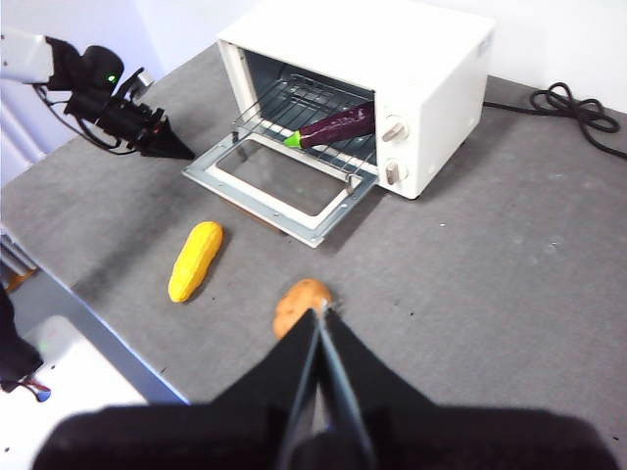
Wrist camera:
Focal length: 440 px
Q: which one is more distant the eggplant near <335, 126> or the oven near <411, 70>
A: The eggplant
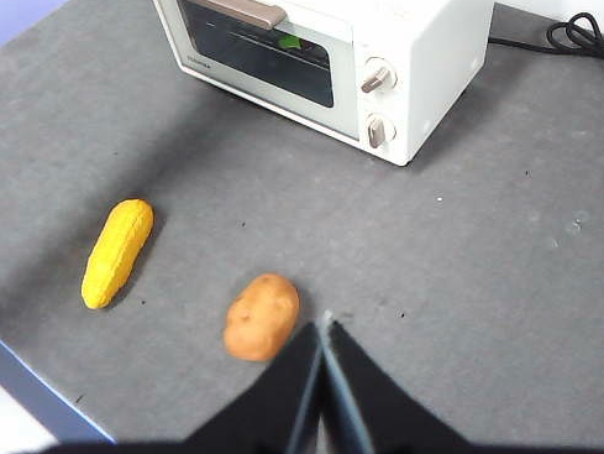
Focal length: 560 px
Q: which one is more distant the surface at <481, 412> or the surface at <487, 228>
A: The surface at <487, 228>
